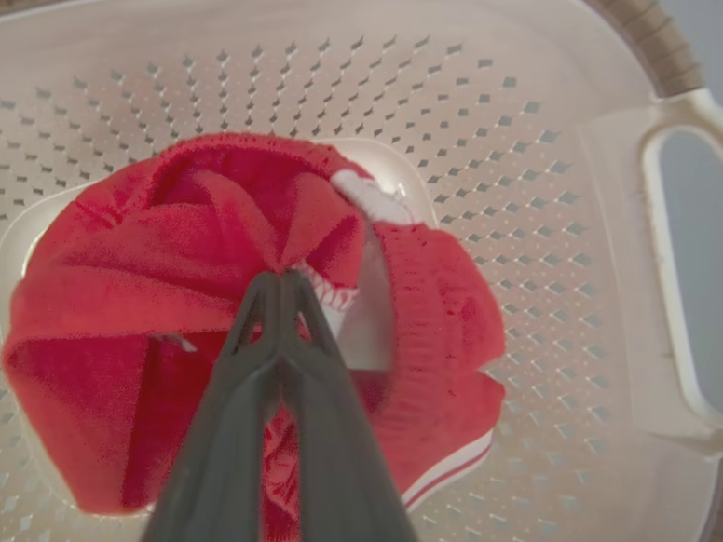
Along the camera's viewing axis, the point at (190, 112) is 18 centimeters out.
A straight line from the point at (312, 74) to the point at (572, 269) would be 14 centimeters long.
Relative to the camera, the point at (522, 218) sits at a depth of 23 centimeters.
The depth at the point at (312, 74) is 17 centimeters.
